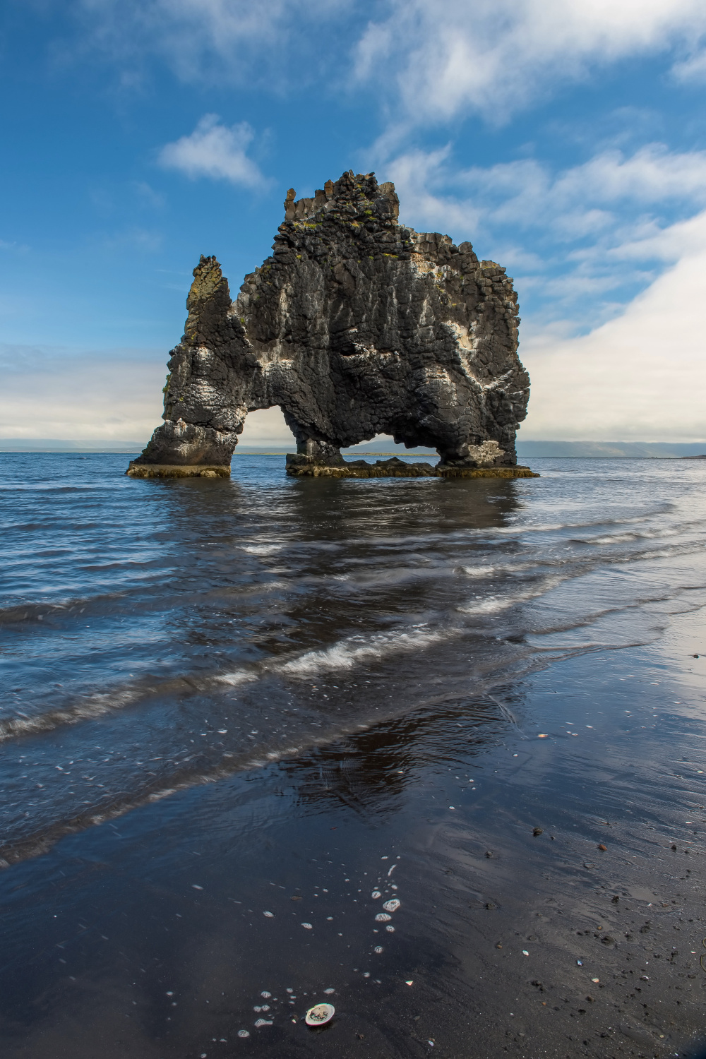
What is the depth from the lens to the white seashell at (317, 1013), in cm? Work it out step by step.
Edge pixels: (305, 1015), (334, 1015)
Physical size across the line of sight ≈ 10.7 cm
Size in pixels = 334 - 305 = 29 px
Focal length ≈ 560 px
Distance from the camera = focal length * physical size / size in pixels = 560 * 10.7 / 29 = 206.6 cm
